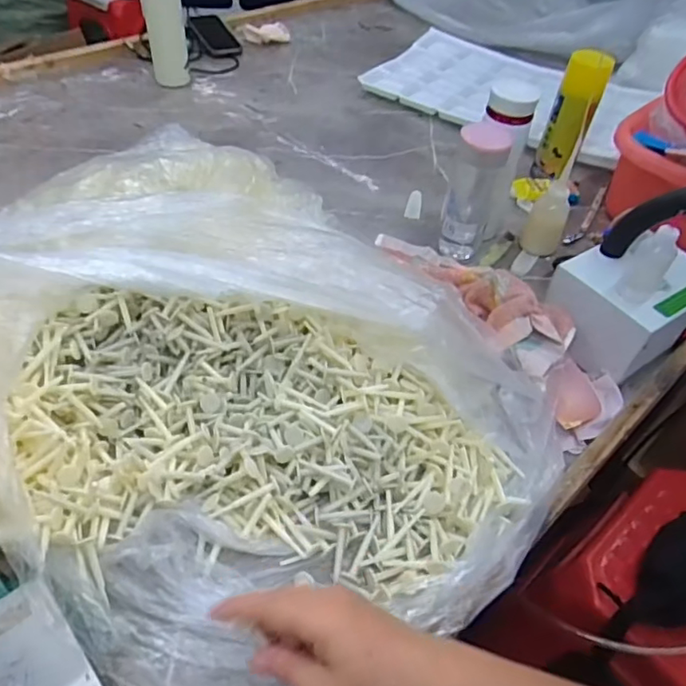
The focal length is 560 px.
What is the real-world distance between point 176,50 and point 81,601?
3.251 feet

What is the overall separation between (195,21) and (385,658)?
1.330 meters

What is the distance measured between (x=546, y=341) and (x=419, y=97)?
72.4 cm

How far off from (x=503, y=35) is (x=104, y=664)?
145.6 centimetres

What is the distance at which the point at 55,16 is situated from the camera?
200.8 cm

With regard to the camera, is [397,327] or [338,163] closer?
[397,327]

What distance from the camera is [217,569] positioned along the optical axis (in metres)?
0.488

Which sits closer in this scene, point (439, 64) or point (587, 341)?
point (587, 341)

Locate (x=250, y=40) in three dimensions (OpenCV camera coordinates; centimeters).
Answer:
(-20.7, -68.1, 126.6)

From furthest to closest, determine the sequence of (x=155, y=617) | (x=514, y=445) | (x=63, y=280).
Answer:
(x=514, y=445)
(x=63, y=280)
(x=155, y=617)

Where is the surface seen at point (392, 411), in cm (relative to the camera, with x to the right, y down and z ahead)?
(4.8, 6.8, 55.5)

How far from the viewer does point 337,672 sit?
13.26 inches

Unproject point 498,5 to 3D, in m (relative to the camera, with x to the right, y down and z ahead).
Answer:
(0.367, -0.798, 1.332)

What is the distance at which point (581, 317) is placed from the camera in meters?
0.653

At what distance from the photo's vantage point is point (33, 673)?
0.392 metres

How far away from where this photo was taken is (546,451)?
1.857 ft

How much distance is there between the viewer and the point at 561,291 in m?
0.665

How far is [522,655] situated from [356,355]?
40.5 centimetres

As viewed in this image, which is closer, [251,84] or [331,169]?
[331,169]

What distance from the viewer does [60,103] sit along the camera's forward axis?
1.026m

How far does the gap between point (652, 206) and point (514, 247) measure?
23.5 cm

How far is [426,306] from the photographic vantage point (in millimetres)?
539

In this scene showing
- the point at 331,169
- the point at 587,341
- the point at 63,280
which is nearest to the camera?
the point at 63,280
